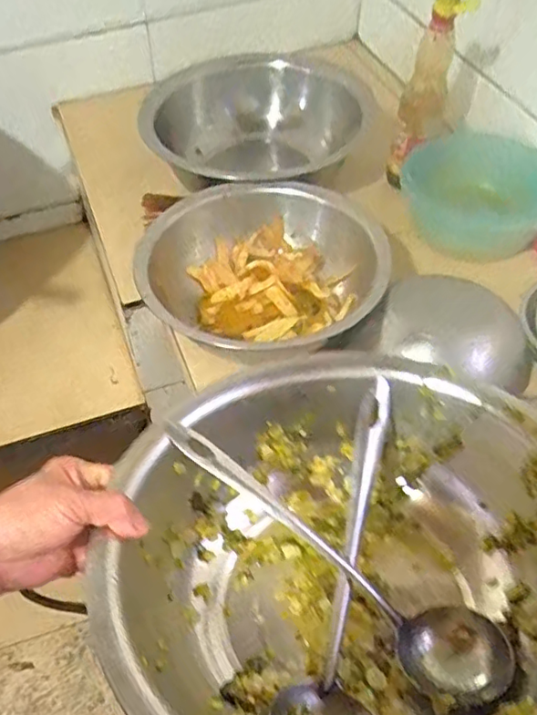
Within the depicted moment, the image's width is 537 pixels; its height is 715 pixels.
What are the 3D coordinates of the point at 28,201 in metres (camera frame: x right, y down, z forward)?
(-0.532, -0.334, 1.350)

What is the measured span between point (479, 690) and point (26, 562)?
0.295 meters

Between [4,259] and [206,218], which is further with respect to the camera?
[4,259]

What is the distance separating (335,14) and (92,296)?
78.3 centimetres

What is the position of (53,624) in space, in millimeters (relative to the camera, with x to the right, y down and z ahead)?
(-512, 635, 1291)

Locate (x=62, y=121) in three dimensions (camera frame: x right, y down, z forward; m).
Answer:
(-0.386, -0.427, 1.166)

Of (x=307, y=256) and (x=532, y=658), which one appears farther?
(x=307, y=256)

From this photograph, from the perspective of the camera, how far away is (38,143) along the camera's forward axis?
1.279 metres

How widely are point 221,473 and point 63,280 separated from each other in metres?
0.969

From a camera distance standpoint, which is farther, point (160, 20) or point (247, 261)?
point (160, 20)

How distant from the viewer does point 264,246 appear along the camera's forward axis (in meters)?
0.889

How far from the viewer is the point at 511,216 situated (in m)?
0.918

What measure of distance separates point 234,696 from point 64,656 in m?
1.113

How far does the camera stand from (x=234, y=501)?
18.35 inches

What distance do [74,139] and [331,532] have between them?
99.7 cm

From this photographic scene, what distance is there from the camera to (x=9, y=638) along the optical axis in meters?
1.264

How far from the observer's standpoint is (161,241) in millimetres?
808

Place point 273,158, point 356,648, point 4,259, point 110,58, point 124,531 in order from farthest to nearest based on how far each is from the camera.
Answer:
1. point 4,259
2. point 110,58
3. point 273,158
4. point 356,648
5. point 124,531

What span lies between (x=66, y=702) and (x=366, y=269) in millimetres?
1145

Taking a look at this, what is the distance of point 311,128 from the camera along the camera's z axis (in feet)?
3.521

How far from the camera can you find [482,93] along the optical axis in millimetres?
1062

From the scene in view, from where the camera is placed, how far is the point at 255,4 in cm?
133.0

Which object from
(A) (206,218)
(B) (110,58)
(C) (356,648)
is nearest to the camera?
(C) (356,648)
